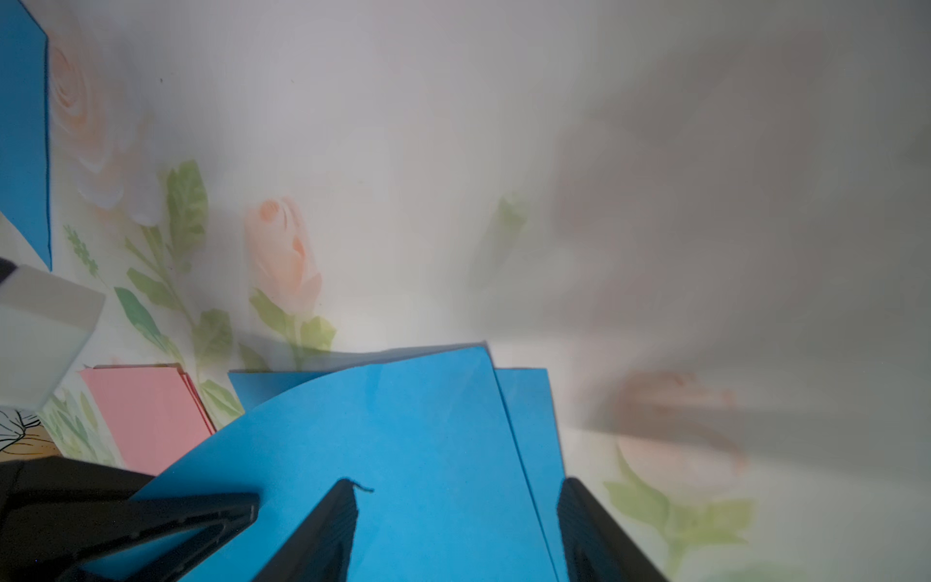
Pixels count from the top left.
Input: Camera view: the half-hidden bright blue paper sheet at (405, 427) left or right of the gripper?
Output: left
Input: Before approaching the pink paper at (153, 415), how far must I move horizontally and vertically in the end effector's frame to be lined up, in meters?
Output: 0.249 m left and 0.106 m down
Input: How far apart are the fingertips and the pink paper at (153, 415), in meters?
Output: 0.302 m
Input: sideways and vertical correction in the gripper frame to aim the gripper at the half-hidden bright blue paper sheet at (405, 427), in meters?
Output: 0.025 m left and 0.024 m down
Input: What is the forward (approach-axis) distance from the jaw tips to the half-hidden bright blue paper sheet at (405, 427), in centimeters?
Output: 4.4 cm
